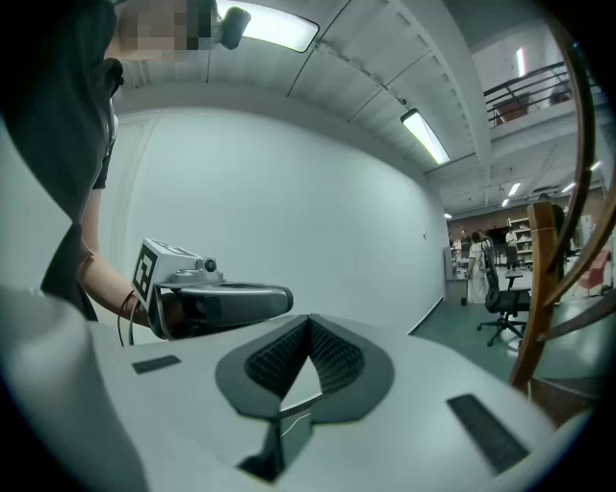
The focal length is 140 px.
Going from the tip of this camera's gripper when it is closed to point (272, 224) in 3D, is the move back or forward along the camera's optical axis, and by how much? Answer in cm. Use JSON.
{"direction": "forward", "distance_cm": 70.9}

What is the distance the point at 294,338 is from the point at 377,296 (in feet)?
4.28

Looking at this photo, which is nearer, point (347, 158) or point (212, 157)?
point (212, 157)

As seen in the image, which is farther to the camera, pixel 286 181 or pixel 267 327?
pixel 286 181

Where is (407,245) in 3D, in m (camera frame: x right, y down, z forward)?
(1.163, 0.013, 1.496)

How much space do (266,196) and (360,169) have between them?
968mm

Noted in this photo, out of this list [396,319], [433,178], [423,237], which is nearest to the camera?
[396,319]

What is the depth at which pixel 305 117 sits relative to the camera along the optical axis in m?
1.02

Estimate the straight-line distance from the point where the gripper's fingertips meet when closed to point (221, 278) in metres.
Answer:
0.14

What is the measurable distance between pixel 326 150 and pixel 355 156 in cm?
35.9

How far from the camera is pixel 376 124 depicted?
1.32m

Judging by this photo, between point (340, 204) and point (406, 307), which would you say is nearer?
point (340, 204)

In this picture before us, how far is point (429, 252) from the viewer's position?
6.058 ft

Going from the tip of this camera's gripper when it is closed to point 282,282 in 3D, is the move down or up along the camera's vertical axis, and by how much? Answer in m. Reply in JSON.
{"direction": "down", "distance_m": 0.162}

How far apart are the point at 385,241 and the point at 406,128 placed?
150.9 centimetres

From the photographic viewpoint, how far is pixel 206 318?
0.10 m

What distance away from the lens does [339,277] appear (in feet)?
3.25

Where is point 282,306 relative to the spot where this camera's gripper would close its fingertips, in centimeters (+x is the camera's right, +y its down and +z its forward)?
(-1.3, -0.4, 0.3)

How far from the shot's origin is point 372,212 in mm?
1238

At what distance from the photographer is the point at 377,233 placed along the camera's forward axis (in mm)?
1244

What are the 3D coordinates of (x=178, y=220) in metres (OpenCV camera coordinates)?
(-0.653, -0.121, 0.584)

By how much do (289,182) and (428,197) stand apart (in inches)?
107.24

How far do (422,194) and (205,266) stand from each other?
286.4cm

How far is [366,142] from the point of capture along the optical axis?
138.9 centimetres

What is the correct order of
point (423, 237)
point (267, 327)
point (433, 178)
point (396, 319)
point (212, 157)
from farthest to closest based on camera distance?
point (433, 178)
point (423, 237)
point (396, 319)
point (212, 157)
point (267, 327)

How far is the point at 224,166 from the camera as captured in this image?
0.71 metres

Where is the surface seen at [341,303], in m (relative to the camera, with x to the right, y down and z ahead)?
(0.237, 0.419, 0.974)
